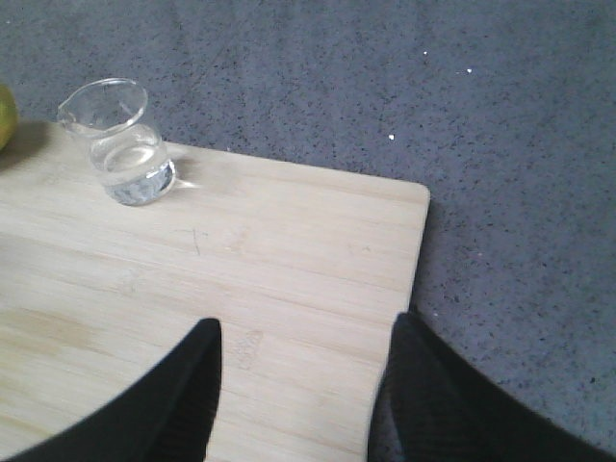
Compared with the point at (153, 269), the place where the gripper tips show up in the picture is lower.
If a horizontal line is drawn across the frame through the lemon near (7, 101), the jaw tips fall below it.
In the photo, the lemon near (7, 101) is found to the left of the gripper.
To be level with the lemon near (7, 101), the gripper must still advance 22 cm.
